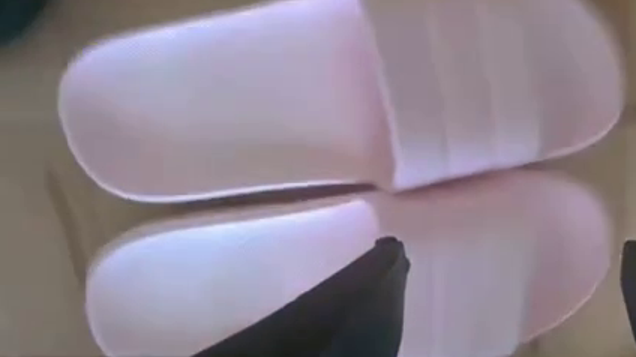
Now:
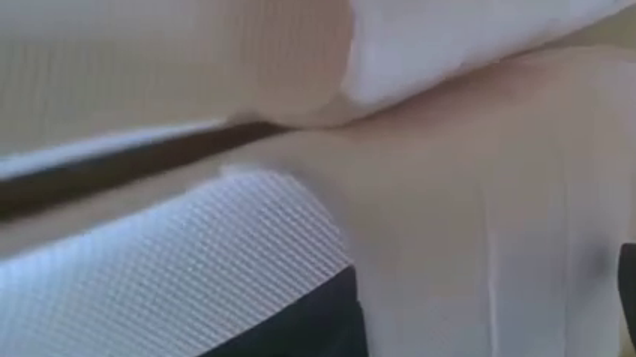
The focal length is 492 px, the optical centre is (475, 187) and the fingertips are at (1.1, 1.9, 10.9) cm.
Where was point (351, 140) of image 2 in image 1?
[398, 201]
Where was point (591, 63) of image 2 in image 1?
[540, 181]
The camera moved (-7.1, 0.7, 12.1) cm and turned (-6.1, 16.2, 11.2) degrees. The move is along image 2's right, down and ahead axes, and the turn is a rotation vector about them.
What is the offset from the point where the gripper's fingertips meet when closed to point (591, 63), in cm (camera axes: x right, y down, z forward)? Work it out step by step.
Same point in image 1: (540, 181)
Lens distortion: small
With the camera's turn undone = (540, 181) rotated by (6.1, -16.2, -11.2) degrees = (393, 129)
Parallax in x = 393 - 591 = -198 px
Pixels from centre = 393 - 475 = -82 px
Depth = (focal length * move right - pixels from centre * move ahead) / parallax = (492 * (-7.1) - (-82) * 12.1) / (-198) = (-3493.2 - (-992.2)) / (-198) = -2501 / (-198) = 12.6 cm
Right of the camera = (x - centre x) * depth / focal length = (591 - 475) * 12.6 / 492 = 3.0 cm
Down from the camera = (y - centre y) * depth / focal length = (63 - 187) * 12.6 / 492 = -3.2 cm
Offset = (right, down, depth) - fingertips = (3.0, -3.2, 12.6) - (1.1, 1.9, 10.9) = (1.9, -5.1, 1.7) cm
Between the fingers? no
